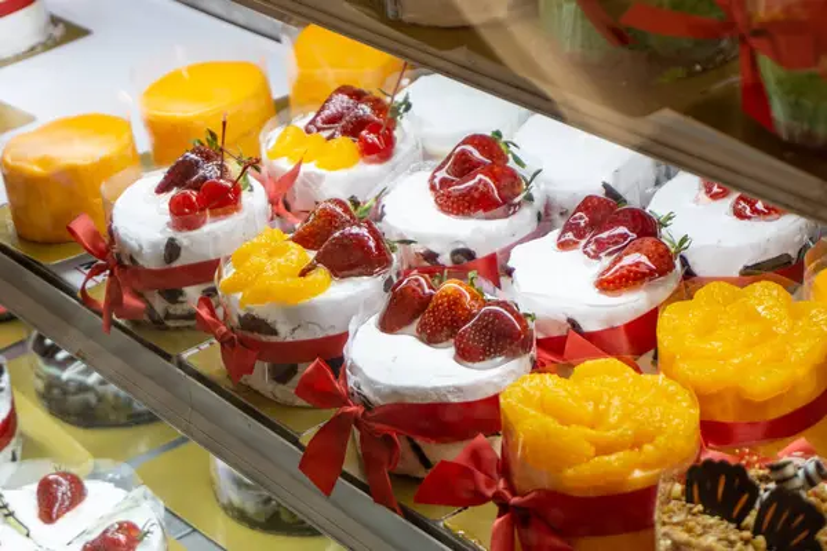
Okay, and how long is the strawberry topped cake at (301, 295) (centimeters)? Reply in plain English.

The span of the strawberry topped cake at (301, 295) along its longest direction is 10.9 centimetres.

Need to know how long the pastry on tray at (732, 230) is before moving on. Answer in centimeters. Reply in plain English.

The actual length of the pastry on tray at (732, 230) is close to 8.2 centimetres.

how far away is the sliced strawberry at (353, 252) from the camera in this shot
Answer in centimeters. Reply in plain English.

Looking through the camera, the sliced strawberry at (353, 252) is about 103.7 centimetres away.

